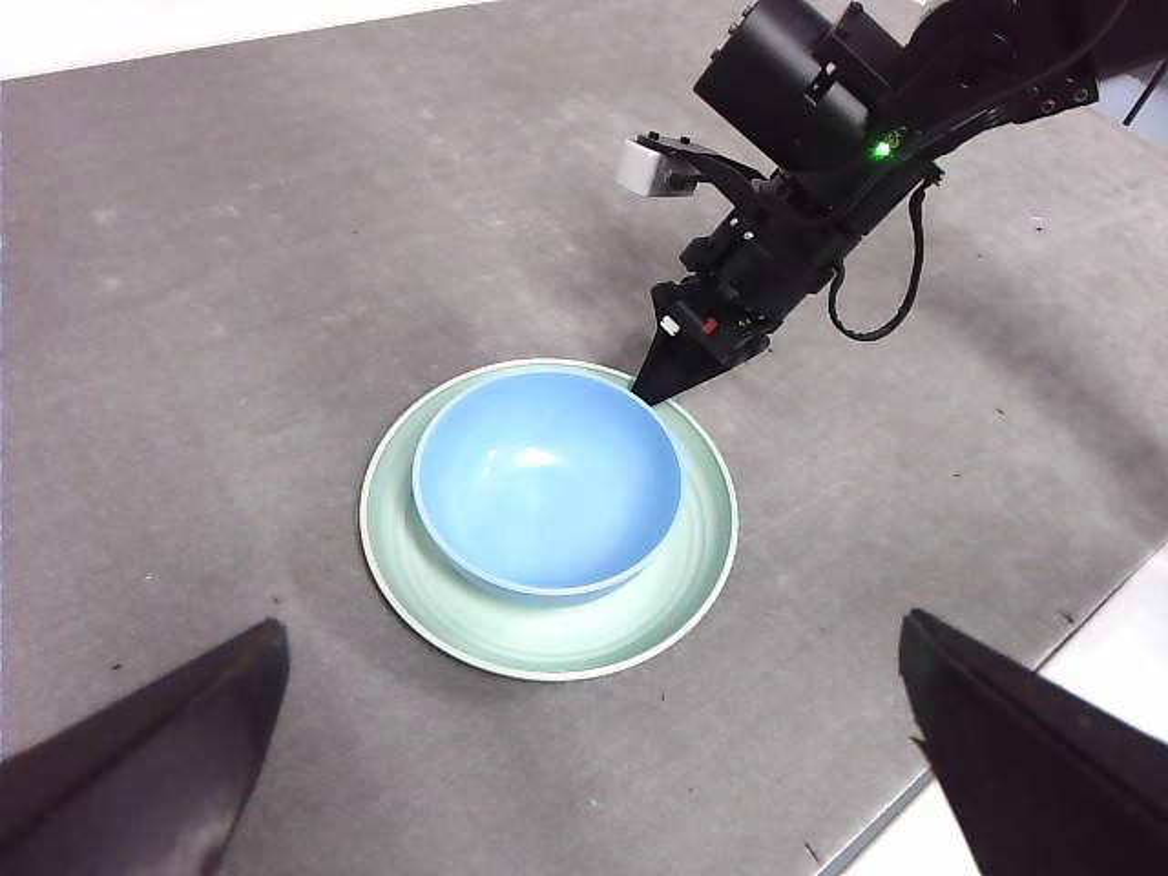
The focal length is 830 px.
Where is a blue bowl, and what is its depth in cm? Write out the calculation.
Location: (544, 473)
Opposite edges: (413, 483), (681, 483)
Size in the image = 681 − 413 = 268 px
Physical size ≈ 14.3 cm
Distance = focal length × physical size / size in the image = 830 × 14.3 / 268 = 44.3 cm
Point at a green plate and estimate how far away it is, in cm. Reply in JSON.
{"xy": [521, 639], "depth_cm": 41.0}
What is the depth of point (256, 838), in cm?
34.5
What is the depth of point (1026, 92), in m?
0.338
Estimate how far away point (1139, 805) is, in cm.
7.4
